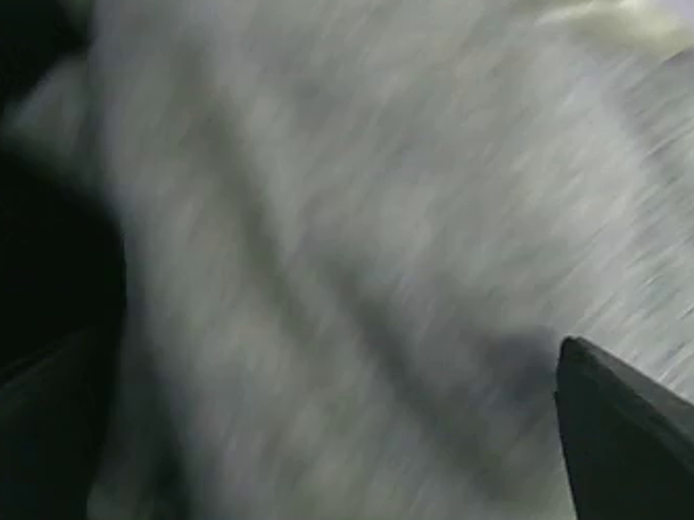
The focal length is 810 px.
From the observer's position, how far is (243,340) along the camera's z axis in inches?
5.56

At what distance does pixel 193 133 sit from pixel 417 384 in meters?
0.06

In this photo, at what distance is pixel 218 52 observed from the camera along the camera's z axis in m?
0.15

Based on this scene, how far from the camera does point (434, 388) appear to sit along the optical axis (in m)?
0.15

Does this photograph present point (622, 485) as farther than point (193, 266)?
No

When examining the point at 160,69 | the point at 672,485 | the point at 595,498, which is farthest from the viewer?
the point at 160,69

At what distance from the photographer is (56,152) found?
0.14 metres

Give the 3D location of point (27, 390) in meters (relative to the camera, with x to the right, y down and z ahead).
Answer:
(-0.045, 0.018, 0.115)

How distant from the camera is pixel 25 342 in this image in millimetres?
144

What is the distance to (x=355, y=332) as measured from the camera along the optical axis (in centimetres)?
15.1

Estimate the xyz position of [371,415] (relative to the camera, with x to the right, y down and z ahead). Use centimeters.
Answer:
(0.5, 2.9, 15.0)

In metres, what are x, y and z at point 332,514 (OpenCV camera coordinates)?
(-0.002, 0.044, 0.142)

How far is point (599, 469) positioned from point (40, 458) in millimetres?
83

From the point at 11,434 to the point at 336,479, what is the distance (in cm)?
5.7

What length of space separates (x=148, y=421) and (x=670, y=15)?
269 millimetres

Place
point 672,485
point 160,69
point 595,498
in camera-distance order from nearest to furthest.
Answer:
point 672,485 → point 595,498 → point 160,69

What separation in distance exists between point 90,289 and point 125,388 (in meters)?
0.02

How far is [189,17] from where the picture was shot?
0.493ft

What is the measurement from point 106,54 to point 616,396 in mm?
103

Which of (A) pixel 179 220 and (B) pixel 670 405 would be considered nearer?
(B) pixel 670 405

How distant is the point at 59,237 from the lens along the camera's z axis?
0.15m

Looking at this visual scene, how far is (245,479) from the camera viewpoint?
0.14 metres

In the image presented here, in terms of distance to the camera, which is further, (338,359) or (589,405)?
(338,359)
